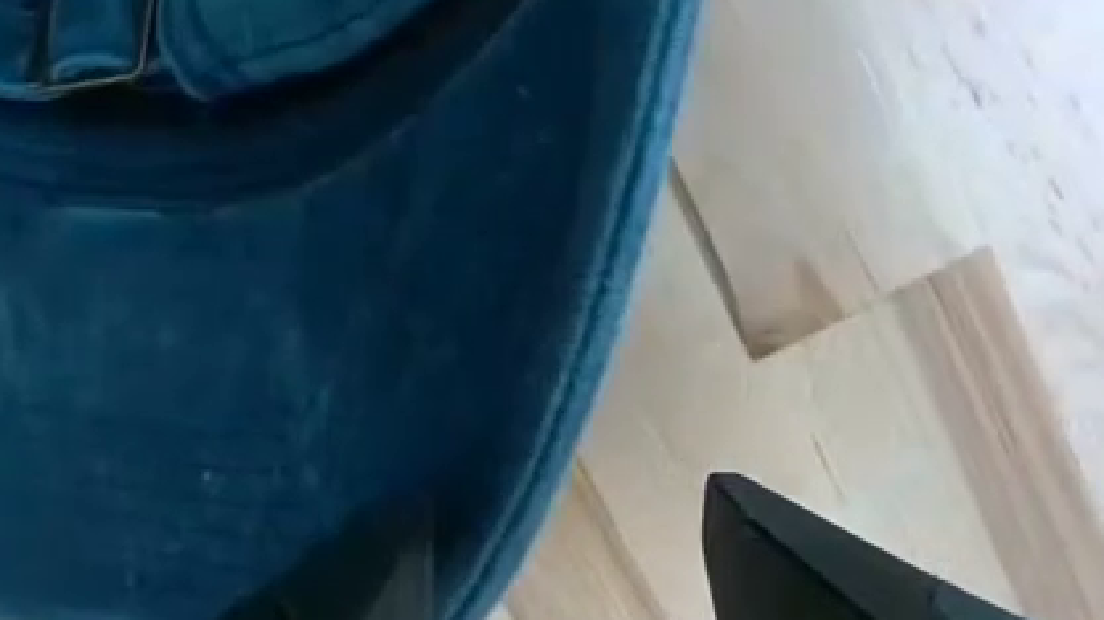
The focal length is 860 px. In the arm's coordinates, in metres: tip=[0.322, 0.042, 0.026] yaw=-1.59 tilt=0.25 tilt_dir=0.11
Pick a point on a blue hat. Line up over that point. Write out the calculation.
Blue hat: at (59, 356)
Spot straight below the gripper: (576, 463)
Error right in the picture ≈ -0.084 m
Error up in the picture ≈ 0.018 m
Picture right, in the arm's axes = (cos(yaw), sin(yaw)) = (cos(-1.59), sin(-1.59)) = (-0.019, -1.000)
Picture up, in the arm's axes = (-sin(yaw), cos(yaw)) = (1.000, -0.019)
Move = error right × picture right + error up × picture up = -0.084 × (-0.019, -1.000) + 0.018 × (1.000, -0.019) = (0.020, 0.084) m
New position = tip + move = (0.322, 0.042) + (0.020, 0.084) = (0.342, 0.126) m
Length of the move = √(0.020² + 0.084²) = 0.086 m
Lined up already (within 0.02 m)? 0.086 ≥ 0.02, so no
